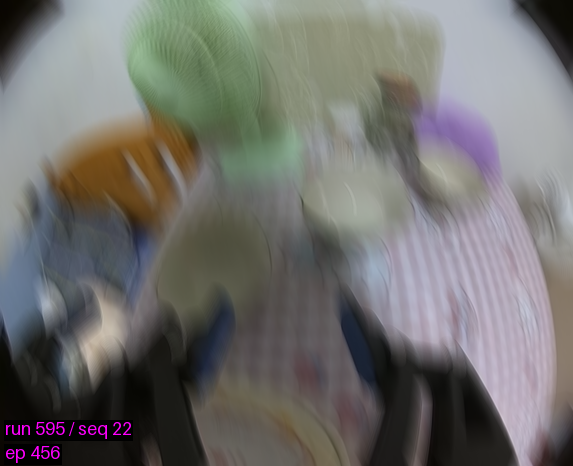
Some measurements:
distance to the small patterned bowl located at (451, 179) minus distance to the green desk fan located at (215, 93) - 78 mm
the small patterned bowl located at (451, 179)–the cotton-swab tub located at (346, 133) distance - 194 mm
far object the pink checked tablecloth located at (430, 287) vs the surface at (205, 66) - the pink checked tablecloth located at (430, 287)
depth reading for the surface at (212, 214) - 235 mm
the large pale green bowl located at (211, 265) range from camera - 246 mm
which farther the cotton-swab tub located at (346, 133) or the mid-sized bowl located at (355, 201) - the cotton-swab tub
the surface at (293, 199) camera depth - 329 mm
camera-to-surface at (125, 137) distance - 433 mm
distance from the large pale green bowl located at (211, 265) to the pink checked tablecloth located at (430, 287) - 266 mm
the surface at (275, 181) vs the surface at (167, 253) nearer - the surface at (167, 253)
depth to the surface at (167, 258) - 220 mm
